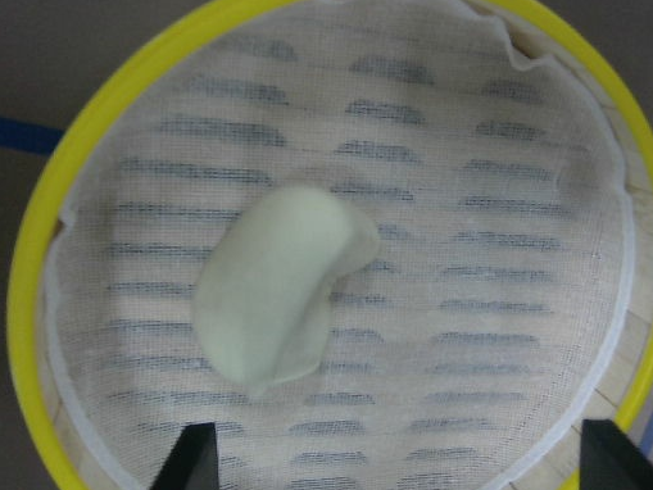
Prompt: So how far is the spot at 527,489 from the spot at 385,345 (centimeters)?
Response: 8.6 centimeters.

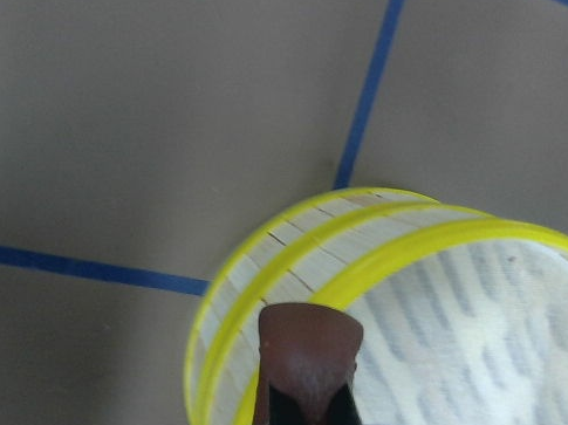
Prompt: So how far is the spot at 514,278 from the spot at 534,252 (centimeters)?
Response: 1.6 centimeters.

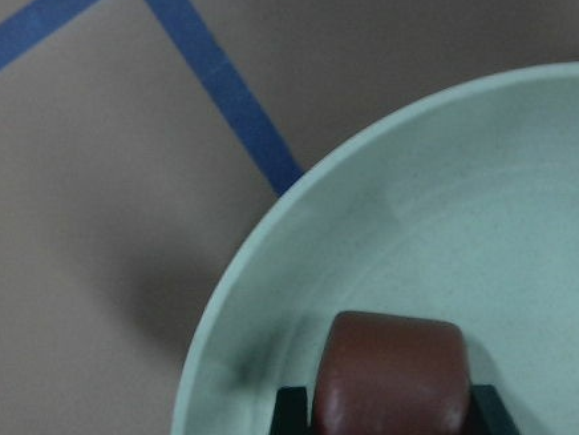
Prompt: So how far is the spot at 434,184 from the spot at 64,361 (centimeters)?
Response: 11.4 centimeters.

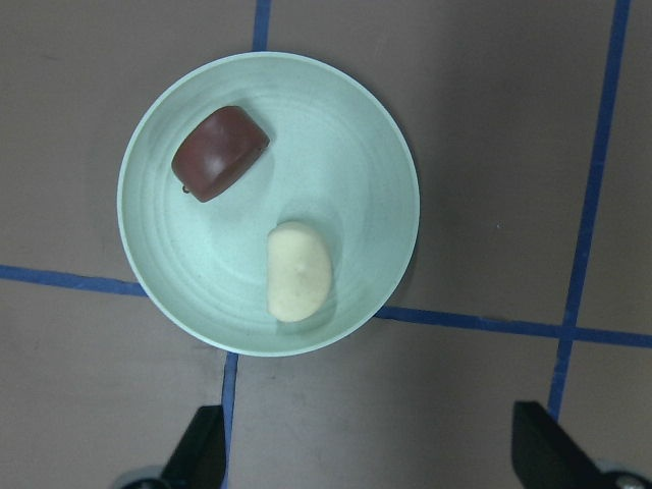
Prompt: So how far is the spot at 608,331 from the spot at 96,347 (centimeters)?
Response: 37.6 centimeters.

